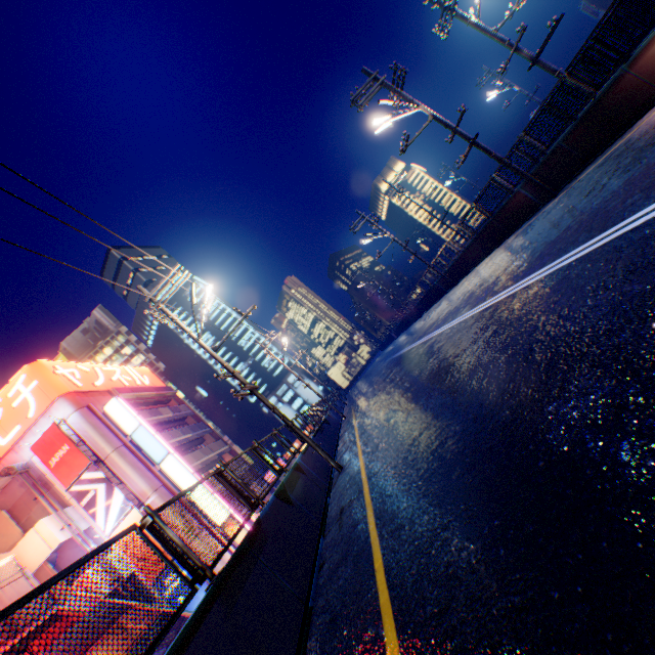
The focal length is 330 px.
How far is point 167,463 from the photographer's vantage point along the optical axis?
2627 cm

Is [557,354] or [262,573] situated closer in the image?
[557,354]

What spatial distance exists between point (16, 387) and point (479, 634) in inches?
1388

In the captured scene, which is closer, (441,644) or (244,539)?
(441,644)

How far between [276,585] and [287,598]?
210mm

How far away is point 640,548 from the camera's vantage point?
5.43 ft

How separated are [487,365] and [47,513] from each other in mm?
33078

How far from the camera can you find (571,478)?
2342mm

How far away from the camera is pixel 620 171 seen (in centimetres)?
721

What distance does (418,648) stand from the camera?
8.03 feet

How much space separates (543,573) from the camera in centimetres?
200

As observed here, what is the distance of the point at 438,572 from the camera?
2865 millimetres

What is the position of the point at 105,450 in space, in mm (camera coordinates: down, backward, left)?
(9420, -25016, 16925)

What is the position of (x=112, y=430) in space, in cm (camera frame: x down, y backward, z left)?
(821, -2614, 1720)

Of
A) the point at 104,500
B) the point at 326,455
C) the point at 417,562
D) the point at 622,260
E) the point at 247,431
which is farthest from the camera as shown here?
the point at 247,431

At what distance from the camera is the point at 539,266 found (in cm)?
737

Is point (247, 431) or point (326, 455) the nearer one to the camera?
point (326, 455)

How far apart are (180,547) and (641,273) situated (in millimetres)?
6257

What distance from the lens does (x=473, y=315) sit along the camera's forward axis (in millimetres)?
10086

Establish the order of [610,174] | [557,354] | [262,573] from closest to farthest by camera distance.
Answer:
1. [557,354]
2. [262,573]
3. [610,174]

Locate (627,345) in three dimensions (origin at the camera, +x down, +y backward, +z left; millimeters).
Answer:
(156, -2846, -2610)

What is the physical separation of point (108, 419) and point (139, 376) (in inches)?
439

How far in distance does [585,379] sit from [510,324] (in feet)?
11.1
